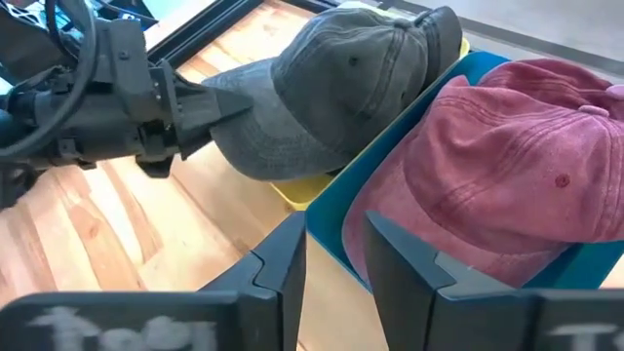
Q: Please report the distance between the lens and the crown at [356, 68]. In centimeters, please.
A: Estimated at 27.4 cm.
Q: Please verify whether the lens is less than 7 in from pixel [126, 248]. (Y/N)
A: N
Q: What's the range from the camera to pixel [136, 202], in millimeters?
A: It's 420 mm away.
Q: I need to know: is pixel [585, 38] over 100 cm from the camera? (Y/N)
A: Y
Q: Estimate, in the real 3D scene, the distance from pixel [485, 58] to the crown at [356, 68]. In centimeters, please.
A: About 14.5 cm apart.
